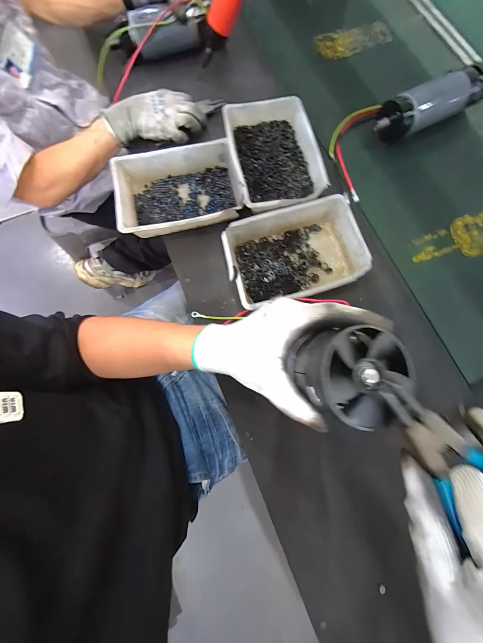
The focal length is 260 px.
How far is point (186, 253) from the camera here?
444mm

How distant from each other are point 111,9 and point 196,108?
0.299 meters

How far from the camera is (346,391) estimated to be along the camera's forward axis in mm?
177

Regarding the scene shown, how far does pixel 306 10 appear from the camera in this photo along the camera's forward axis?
62.0 centimetres

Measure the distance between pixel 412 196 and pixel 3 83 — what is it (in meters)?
0.778

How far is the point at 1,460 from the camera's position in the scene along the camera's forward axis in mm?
218

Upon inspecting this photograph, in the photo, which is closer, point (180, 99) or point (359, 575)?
point (359, 575)

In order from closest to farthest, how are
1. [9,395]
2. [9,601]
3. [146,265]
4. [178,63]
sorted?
[9,601] < [9,395] < [178,63] < [146,265]

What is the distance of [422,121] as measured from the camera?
45.2cm

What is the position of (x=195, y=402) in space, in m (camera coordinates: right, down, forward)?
(-0.087, 0.153, 0.516)

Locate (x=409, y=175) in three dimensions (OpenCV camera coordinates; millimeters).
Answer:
(348, -306, 502)

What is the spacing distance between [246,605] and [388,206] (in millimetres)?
1342

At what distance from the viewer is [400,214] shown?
0.542m

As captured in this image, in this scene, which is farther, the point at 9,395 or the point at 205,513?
the point at 205,513

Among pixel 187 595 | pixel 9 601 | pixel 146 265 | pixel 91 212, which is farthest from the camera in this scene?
pixel 187 595

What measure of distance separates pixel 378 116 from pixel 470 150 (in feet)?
0.673

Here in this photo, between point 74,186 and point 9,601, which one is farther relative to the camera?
point 74,186

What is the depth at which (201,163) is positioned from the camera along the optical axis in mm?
452

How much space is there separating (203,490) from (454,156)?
82.6 centimetres

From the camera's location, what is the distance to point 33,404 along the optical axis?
0.861 ft

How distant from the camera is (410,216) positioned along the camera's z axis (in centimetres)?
53.8

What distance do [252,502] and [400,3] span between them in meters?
1.675

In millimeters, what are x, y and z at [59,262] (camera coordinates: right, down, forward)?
(-919, -311, 1316)
